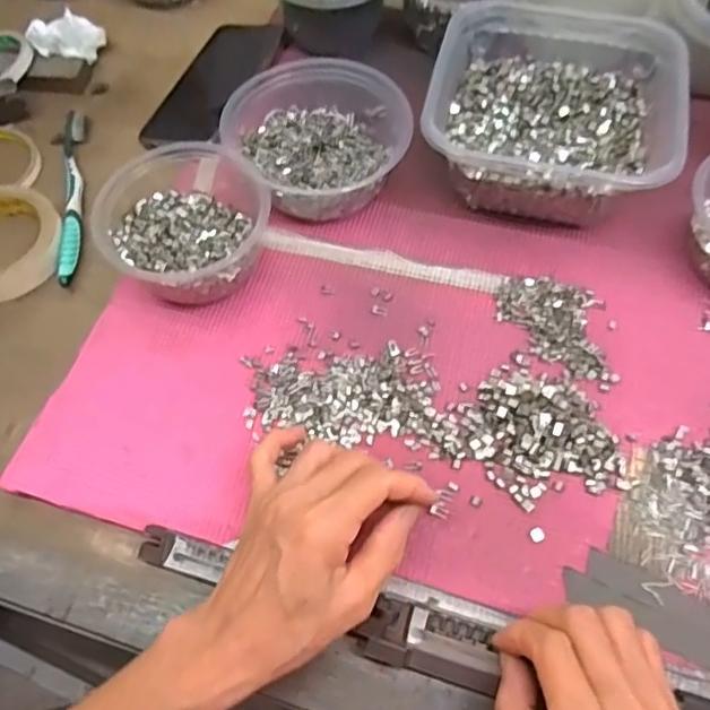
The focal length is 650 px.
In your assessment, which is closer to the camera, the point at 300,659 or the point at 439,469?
the point at 300,659

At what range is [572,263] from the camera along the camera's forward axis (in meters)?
0.47

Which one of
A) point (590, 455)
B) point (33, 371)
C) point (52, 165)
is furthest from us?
point (52, 165)

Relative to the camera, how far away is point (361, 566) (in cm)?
32.2

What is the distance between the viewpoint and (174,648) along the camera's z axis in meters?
0.31

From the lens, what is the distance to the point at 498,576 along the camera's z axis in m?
0.37

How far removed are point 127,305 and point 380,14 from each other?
0.35m

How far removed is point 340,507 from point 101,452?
17.9cm

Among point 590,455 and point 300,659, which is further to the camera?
point 590,455

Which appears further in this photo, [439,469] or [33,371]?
[33,371]

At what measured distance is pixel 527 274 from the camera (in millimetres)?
468

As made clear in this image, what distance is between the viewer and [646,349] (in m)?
0.43

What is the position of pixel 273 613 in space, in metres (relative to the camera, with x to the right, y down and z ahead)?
(-0.038, 0.119, 0.299)

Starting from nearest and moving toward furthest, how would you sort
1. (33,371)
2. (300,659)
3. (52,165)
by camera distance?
(300,659), (33,371), (52,165)

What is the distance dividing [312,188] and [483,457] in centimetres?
21.6

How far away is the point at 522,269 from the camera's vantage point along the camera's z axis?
0.47 m

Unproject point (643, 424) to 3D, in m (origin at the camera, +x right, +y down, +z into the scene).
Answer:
(0.182, 0.044, 0.408)

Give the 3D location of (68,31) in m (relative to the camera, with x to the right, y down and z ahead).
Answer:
(-0.260, -0.293, 0.588)

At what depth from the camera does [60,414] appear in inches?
16.67

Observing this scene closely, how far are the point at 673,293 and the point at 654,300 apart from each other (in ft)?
0.05

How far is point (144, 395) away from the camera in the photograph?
425mm

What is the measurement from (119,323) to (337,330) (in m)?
0.15

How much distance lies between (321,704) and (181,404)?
0.649ft
